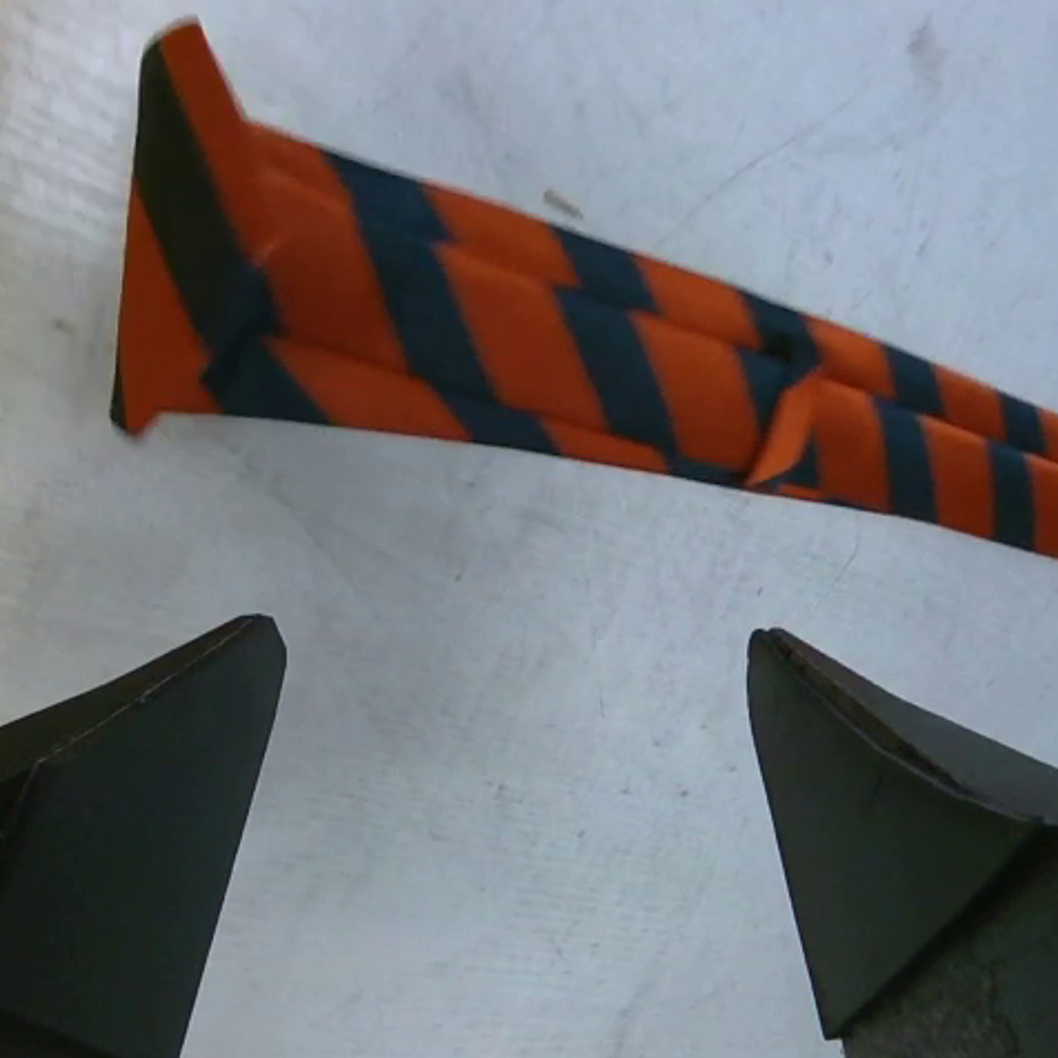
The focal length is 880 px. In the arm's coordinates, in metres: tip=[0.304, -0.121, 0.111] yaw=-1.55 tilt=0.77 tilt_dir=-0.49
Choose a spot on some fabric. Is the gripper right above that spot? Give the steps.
Fabric: pixel (310, 283)
Spot straight below the gripper: (374, 532)
Gap right in the picture: about -0.016 m
Gap up in the picture: about 0.063 m
Picture right, in the arm's axes = (cos(yaw), sin(yaw)) = (cos(-1.55), sin(-1.55)) = (0.021, -1.000)
Picture up, in the arm's axes = (-sin(yaw), cos(yaw)) = (1.000, 0.021)
Move = gap right * picture right + gap up * picture up = -0.016 * (0.021, -1.000) + 0.063 * (1.000, 0.021) = (0.063, 0.017) m
Target = tip + move = (0.304, -0.121) + (0.063, 0.017) = (0.367, -0.104) m
Length of the move = sqrt(0.063^2 + 0.017^2) = 0.065 m
Lined up (within 0.02 m)? 0.065 >= 0.02, so no
